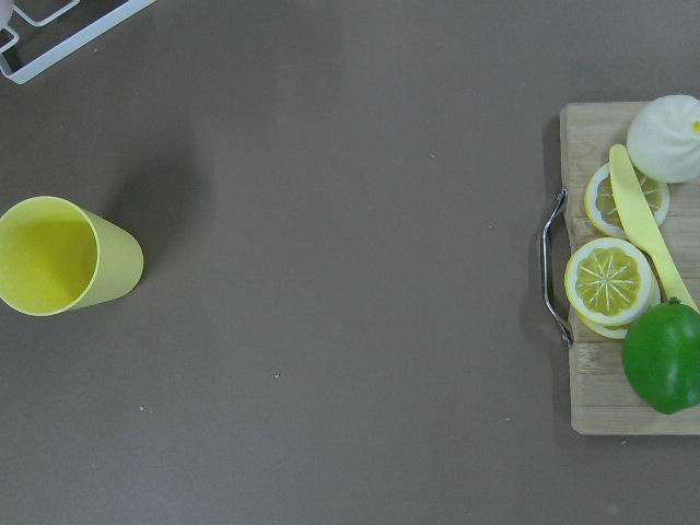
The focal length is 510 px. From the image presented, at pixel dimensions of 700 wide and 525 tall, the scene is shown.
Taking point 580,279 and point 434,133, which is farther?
point 434,133

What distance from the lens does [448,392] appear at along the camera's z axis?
0.362 meters

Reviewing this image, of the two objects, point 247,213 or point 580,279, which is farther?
point 247,213

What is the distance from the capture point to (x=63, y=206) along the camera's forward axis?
1.038 ft

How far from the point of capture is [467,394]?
1.186 feet

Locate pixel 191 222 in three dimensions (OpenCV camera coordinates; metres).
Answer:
(-0.121, -0.033, 0.387)

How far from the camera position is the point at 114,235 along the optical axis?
338 millimetres

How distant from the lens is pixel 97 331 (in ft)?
1.258

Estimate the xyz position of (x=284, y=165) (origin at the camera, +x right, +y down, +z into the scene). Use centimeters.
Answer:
(-5.0, -7.6, 38.6)

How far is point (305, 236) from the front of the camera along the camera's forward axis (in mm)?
380

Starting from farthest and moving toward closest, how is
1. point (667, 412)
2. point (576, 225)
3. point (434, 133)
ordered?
1. point (434, 133)
2. point (576, 225)
3. point (667, 412)

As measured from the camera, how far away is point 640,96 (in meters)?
0.373

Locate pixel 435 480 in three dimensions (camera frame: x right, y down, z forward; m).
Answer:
(0.060, 0.151, 0.358)

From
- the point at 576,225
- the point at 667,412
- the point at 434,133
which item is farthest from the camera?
the point at 434,133

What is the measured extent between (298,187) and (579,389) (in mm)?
244

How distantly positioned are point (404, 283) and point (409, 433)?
10.7 cm

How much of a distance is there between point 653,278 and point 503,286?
9.4cm

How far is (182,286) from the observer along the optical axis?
0.383m

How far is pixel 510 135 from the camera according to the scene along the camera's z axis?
37.7 cm

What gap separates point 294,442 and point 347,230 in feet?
0.520

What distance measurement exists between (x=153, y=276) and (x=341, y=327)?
148 millimetres

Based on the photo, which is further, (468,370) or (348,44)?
(348,44)

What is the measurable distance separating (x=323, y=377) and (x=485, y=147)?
0.208m
